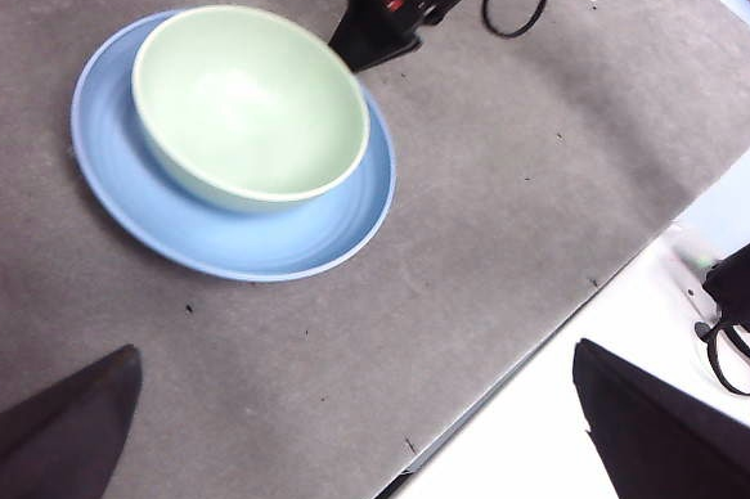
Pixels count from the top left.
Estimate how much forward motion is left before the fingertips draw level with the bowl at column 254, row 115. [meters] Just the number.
0.323
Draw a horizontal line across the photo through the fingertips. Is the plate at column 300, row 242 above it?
Yep.
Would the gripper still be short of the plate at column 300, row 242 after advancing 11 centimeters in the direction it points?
Yep.
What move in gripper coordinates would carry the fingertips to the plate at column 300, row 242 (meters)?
0.041 left; 0.083 down; 0.261 forward
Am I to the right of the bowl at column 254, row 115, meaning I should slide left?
Yep.
